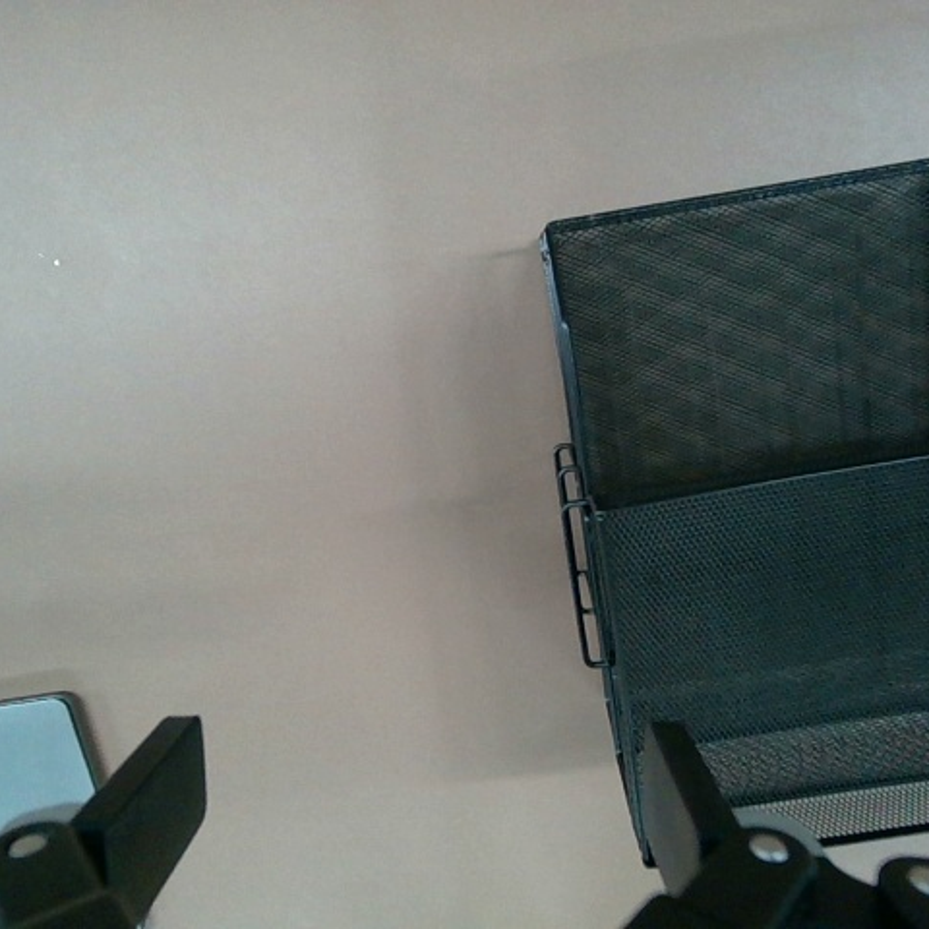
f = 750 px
How far ahead of your fingertips is the basket at (786, 581), counting only the way the gripper faces? Give it in inches. Digits only.
Answer:
13.3
Give the horizontal offset in the image from the fingertips to the basket at (786, 581). Give it in inches.
Answer:
right: 8.7
